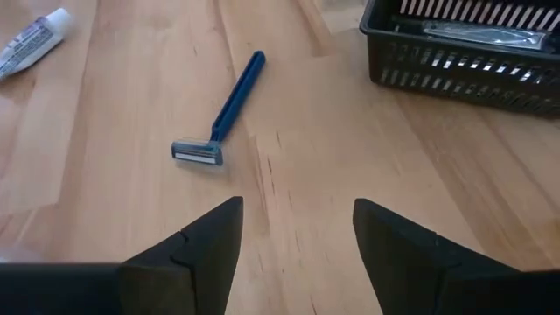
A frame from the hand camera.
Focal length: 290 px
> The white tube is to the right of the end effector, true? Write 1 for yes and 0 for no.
0
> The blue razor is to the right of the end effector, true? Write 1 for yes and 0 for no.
0
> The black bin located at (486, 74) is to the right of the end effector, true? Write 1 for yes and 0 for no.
1
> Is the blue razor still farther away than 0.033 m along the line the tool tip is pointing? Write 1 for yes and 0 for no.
1
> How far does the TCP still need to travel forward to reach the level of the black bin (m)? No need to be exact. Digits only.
0.08
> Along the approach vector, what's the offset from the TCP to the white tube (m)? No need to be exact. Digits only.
0.20
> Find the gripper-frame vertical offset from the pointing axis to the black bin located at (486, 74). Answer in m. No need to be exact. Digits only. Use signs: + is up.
0.04
